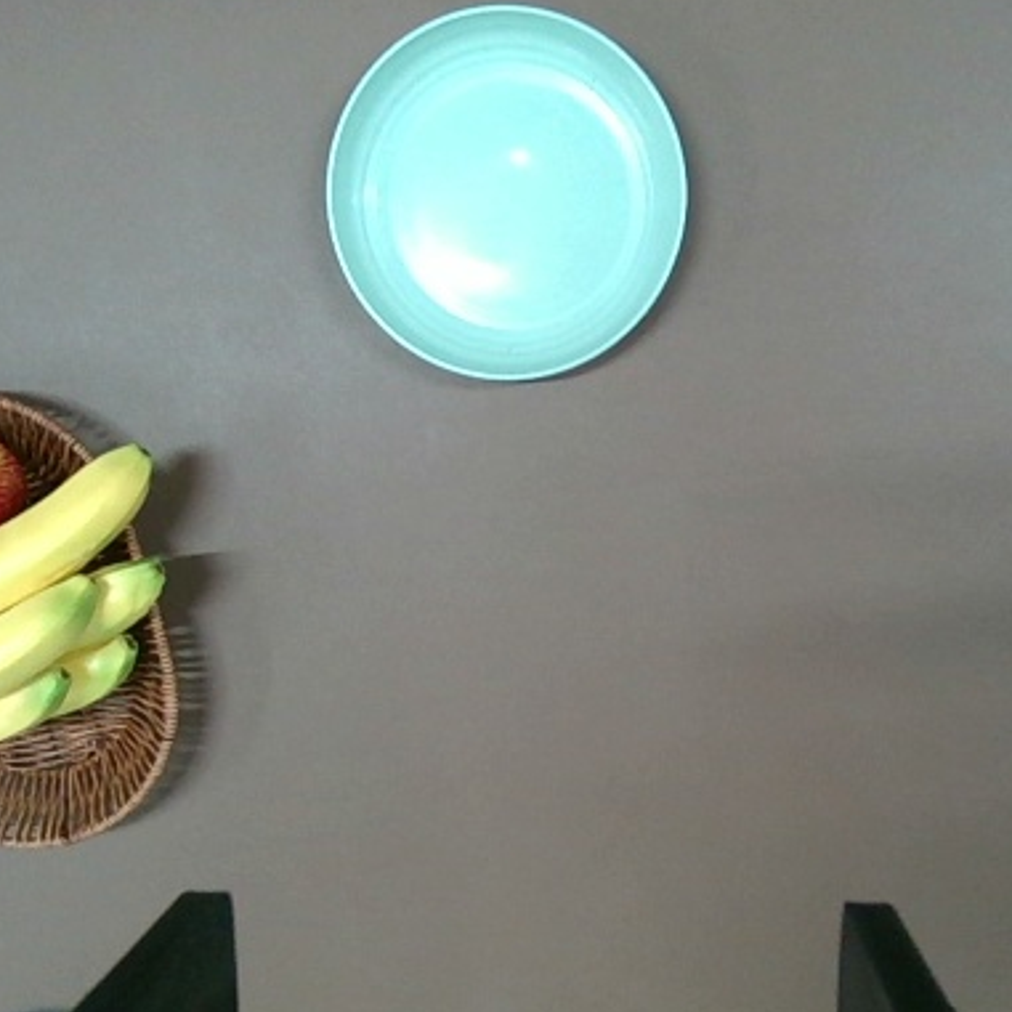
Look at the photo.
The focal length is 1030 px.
- distance camera the pale mint-green round plate
In centimetres, please. Spell it out.
- Fifty-eight centimetres
- Does a 8.5 centimetres opening suffice to grasp the pale mint-green round plate across its width?
- No
